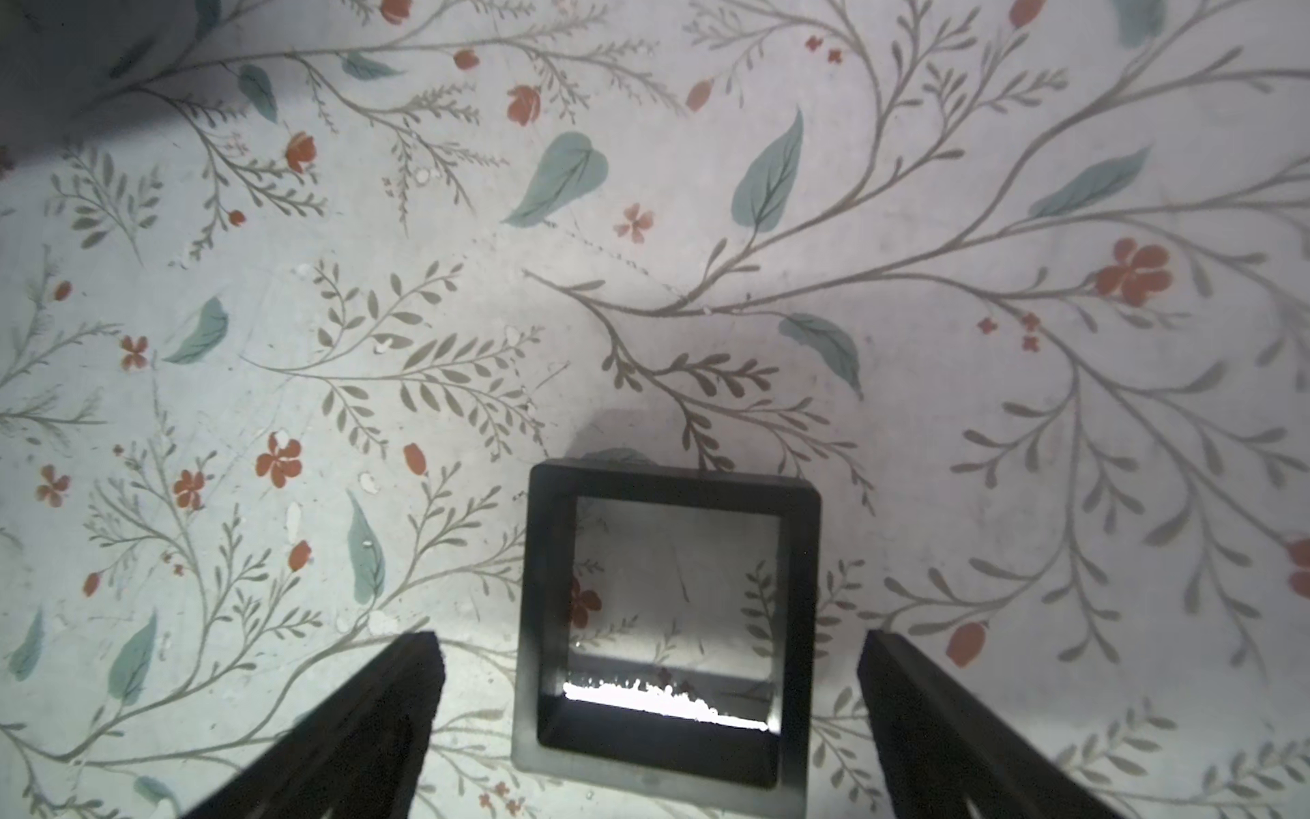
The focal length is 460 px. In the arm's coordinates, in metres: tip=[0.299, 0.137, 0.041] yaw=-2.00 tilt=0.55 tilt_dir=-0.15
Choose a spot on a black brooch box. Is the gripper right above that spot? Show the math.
Black brooch box: pixel (668, 623)
Going straight down, the gripper lands at: (672, 602)
Gap right in the picture ≈ -0.001 m
Gap up in the picture ≈ -0.006 m
Picture right, in the arm's axes = (cos(yaw), sin(yaw)) = (cos(-2.00), sin(-2.00)) = (-0.416, -0.909)
Picture up, in the arm's axes = (-sin(yaw), cos(yaw)) = (0.909, -0.416)
Move = gap right × picture right + gap up × picture up = -0.001 × (-0.416, -0.909) + (-0.006) × (0.909, -0.416) = (-0.005, 0.003) m
New position = tip + move = (0.299, 0.137) + (-0.005, 0.003) = (0.294, 0.140) m
Distance to move = √((-0.005)² + 0.003²) = 0.006 m
Lined up (within 0.02 m)? 0.006 < 0.02, so yes
